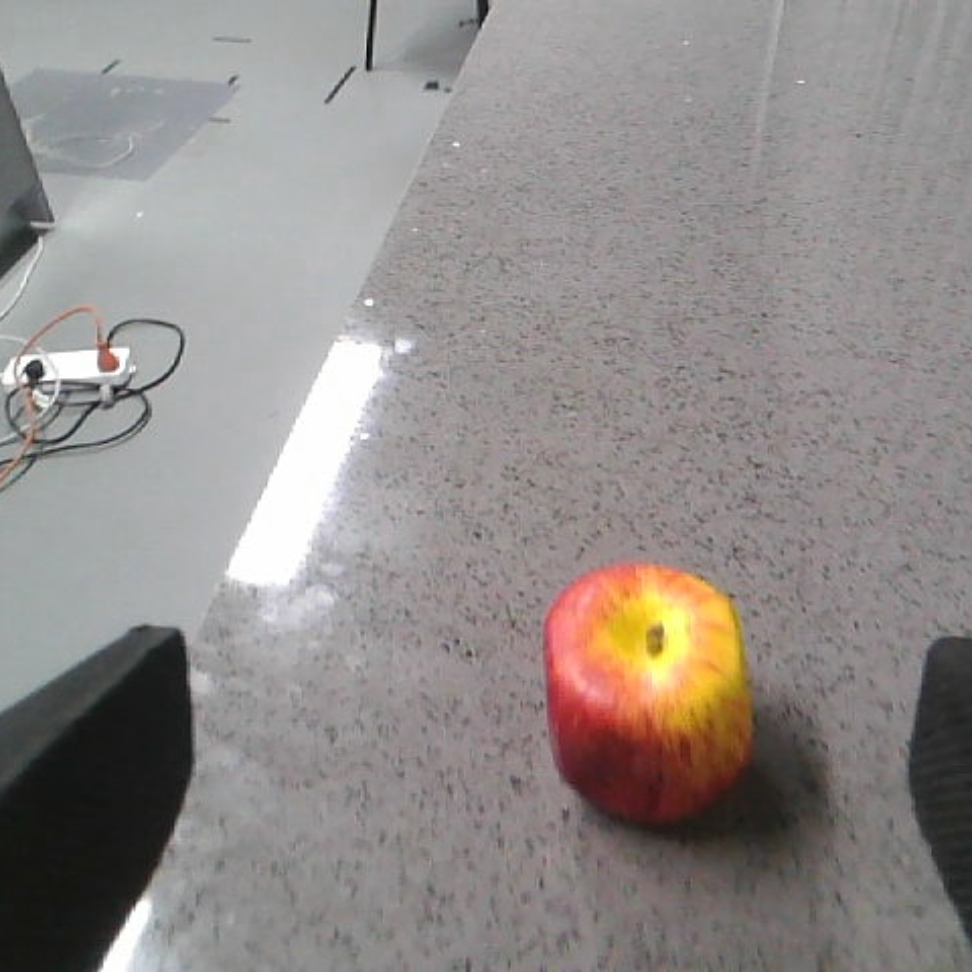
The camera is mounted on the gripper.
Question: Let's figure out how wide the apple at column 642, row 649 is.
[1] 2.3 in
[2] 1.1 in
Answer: 1

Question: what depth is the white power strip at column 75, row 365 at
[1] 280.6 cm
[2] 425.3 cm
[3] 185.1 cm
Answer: 3

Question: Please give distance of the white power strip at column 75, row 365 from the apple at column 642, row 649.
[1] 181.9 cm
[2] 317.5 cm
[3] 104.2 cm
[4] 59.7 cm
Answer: 1

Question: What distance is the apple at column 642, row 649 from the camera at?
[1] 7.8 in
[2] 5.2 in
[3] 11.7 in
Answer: 3

